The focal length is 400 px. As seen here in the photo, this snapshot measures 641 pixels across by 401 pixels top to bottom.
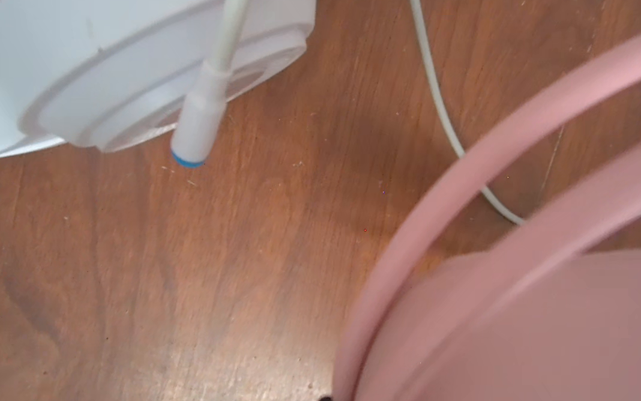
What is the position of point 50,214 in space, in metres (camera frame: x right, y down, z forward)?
(-0.114, 0.005, 0.181)

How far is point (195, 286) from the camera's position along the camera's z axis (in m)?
0.20

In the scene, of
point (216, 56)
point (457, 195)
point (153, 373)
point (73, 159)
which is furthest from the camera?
point (153, 373)

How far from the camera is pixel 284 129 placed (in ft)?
0.64

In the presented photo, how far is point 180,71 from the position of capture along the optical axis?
0.10m

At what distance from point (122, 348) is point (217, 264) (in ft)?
0.18

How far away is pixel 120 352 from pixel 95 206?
65 millimetres

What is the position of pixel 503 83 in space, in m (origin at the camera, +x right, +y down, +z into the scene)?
(0.101, -0.060, 0.213)

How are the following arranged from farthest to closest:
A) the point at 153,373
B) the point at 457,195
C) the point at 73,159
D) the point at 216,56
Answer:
1. the point at 153,373
2. the point at 73,159
3. the point at 216,56
4. the point at 457,195

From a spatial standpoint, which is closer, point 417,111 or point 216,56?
point 216,56

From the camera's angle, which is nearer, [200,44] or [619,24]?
[200,44]

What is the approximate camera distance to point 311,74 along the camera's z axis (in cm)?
19.1

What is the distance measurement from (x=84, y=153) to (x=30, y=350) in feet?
0.28

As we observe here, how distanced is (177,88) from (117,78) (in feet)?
0.04

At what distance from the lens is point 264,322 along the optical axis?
21.1cm

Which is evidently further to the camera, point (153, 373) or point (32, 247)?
point (153, 373)

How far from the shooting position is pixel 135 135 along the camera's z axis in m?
0.12

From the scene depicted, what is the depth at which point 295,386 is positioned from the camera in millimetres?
221

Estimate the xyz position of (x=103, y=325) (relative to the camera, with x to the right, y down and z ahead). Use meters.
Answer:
(-0.097, 0.052, 0.195)

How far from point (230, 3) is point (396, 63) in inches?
5.27

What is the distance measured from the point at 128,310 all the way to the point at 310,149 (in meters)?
0.11

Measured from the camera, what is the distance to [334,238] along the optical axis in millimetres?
209

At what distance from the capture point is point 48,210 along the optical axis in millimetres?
181
